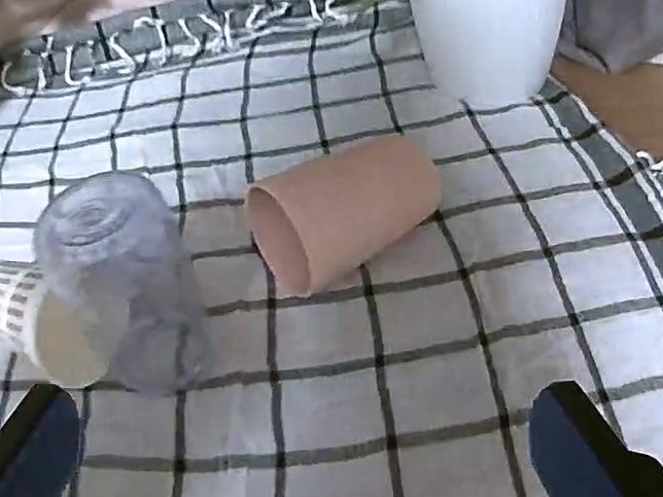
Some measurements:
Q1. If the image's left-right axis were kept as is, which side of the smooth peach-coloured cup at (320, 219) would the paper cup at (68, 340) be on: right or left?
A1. Left.

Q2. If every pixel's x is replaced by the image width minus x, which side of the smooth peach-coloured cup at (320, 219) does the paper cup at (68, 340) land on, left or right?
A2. Right.

